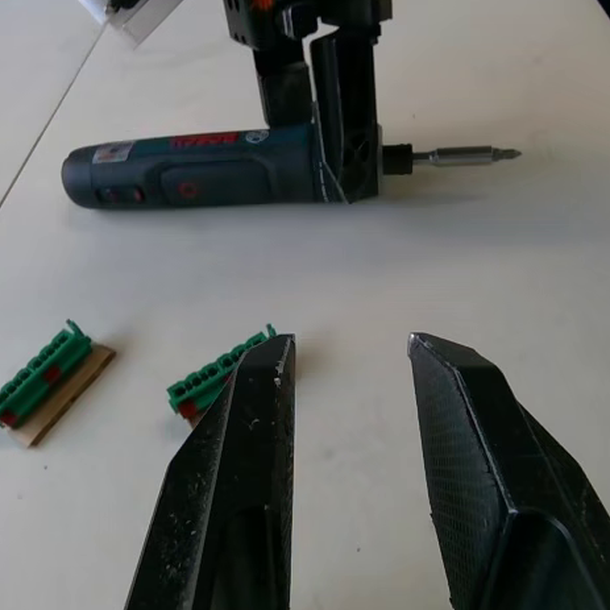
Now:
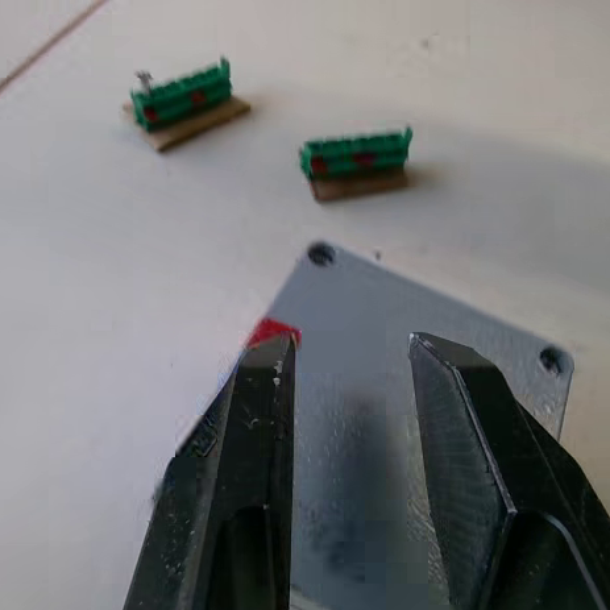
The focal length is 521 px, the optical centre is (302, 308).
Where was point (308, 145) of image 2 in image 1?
[173, 392]
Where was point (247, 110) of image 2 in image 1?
[112, 356]
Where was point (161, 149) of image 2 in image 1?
[33, 443]
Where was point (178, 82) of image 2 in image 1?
[27, 369]
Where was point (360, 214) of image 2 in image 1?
hidden
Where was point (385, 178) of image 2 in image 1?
hidden
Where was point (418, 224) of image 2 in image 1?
[314, 425]
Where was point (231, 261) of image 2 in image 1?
[126, 559]
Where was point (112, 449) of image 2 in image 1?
out of view
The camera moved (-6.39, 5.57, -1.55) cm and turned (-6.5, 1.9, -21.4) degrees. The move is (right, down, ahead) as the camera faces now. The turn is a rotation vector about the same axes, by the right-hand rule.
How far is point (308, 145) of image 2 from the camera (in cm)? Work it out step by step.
Match in image 1: (173, 392)
Lens distortion: small
Without the rotation = (173, 392) rotated by (6.5, -1.9, 21.4) degrees = (145, 278)
Shift in x = 145 - 308 = -163 px
Pixels from centre = 145 - 302 = -157 px
Depth = (focal length · move right - pixels from centre · move ahead) / shift = (521 · (-6.39) - (-157) · (-1.55)) / (-163) = (-3329.19 - 243.35) / (-163) = -3572.54 / (-163) = 21.9 cm
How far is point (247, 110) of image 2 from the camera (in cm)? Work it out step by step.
Match in image 1: (112, 356)
Lens distortion: small
Without the rotation = (112, 356) rotated by (6.5, -1.9, 21.4) degrees = (98, 221)
Shift in x = 98 - 247 = -149 px
Pixels from centre = 98 - 302 = -204 px
Depth = (focal length · move right - pixels from centre · move ahead) / shift = (521 · (-6.39) - (-204) · (-1.55)) / (-149) = (-3329.19 - 316.2) / (-149) = -3645.39 / (-149) = 24.5 cm
